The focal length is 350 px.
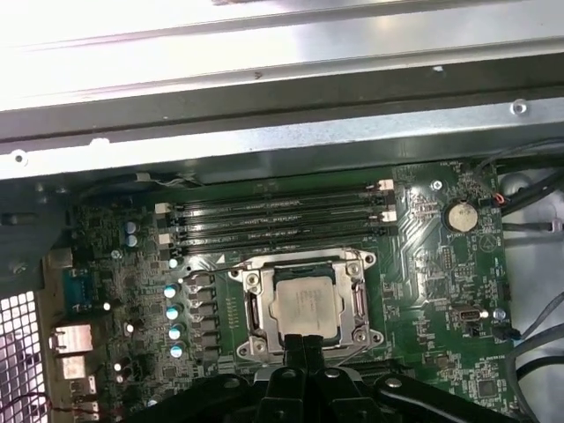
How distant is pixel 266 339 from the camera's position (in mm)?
241

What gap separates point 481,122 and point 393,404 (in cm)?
8.4

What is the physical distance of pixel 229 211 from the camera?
0.797 feet

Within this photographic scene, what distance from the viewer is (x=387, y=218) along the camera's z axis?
226 millimetres

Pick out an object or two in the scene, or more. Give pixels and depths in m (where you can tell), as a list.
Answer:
- thin wire [178,182]
- thin silver-grey hinged cpu cover [256,304]: 0.240 m

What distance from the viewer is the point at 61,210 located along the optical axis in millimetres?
197

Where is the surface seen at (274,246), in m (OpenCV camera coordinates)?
(-0.004, 0.021, 0.242)

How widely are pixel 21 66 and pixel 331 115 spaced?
0.290 metres

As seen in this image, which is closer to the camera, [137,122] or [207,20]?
[137,122]

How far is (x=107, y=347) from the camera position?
0.245 metres

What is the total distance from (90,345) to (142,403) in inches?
2.39

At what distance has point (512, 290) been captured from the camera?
0.842ft

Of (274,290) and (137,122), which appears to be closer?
(137,122)

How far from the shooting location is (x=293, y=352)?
0.137m

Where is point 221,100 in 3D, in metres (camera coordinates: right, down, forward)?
(-0.016, -0.031, 0.094)

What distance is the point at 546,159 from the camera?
0.256 m

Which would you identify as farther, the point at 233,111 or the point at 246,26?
the point at 246,26

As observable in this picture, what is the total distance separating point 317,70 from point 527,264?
8.48 inches
